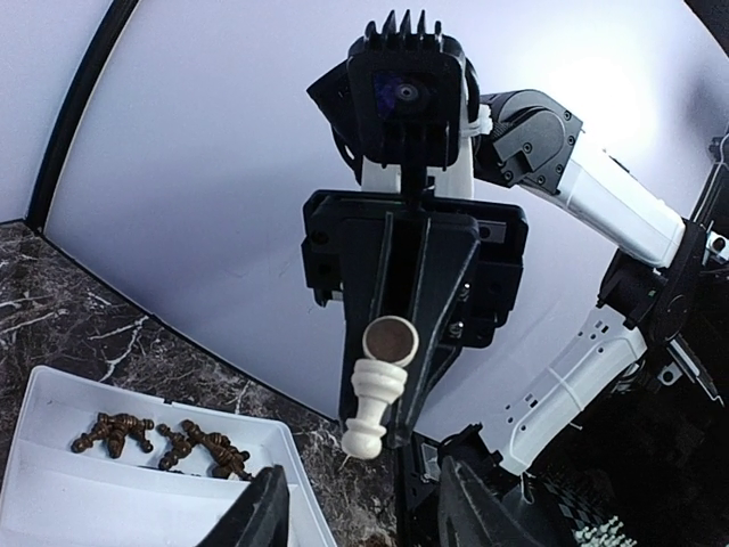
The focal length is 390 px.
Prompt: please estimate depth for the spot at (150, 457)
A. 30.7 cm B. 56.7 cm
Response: A. 30.7 cm

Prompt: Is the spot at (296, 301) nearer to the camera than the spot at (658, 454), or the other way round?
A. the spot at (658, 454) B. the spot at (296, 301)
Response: B. the spot at (296, 301)

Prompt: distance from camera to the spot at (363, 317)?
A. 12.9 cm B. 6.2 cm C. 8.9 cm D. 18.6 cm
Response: A. 12.9 cm

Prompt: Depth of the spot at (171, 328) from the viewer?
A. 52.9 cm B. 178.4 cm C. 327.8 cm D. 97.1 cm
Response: A. 52.9 cm

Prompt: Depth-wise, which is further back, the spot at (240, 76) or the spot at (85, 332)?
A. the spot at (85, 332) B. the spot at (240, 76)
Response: B. the spot at (240, 76)

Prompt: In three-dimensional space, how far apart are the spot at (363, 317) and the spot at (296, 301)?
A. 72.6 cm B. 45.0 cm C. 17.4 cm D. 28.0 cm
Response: B. 45.0 cm

